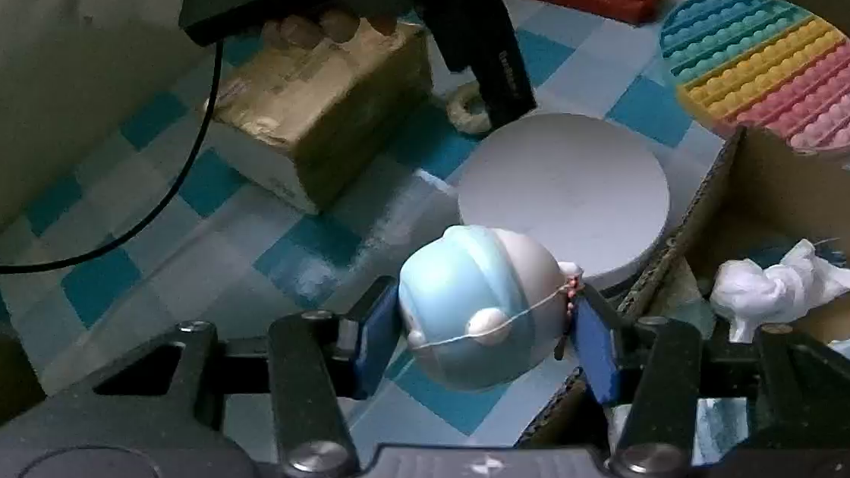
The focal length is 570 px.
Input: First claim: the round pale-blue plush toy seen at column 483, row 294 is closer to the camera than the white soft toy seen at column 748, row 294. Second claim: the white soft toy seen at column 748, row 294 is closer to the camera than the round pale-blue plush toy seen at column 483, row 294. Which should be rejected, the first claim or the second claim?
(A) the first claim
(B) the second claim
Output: B
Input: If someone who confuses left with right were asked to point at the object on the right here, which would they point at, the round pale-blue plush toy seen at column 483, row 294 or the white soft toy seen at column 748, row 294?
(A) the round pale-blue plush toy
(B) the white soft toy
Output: A
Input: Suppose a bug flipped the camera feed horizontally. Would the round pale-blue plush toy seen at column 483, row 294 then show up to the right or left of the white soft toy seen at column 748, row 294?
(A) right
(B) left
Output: A
